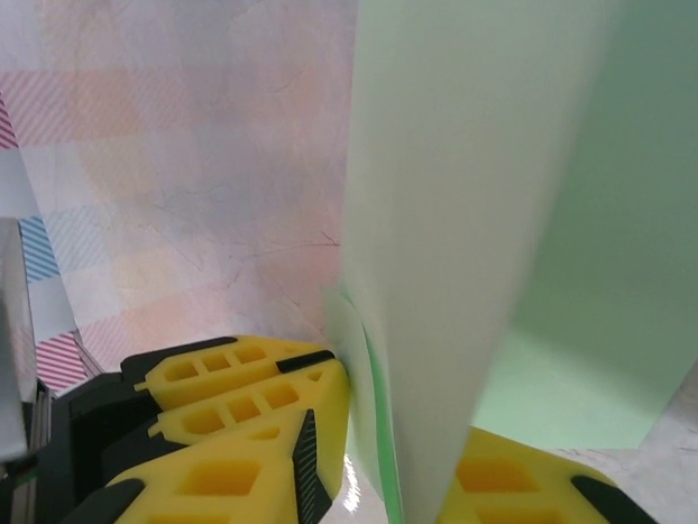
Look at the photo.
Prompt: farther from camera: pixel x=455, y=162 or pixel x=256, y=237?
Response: pixel x=256, y=237

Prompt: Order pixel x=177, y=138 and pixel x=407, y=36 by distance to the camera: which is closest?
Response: pixel x=407, y=36

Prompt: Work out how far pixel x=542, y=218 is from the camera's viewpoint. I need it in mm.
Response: 96 millimeters

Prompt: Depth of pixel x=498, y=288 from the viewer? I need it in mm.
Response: 109 millimeters

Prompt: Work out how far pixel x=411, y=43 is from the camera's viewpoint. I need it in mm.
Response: 106 millimeters

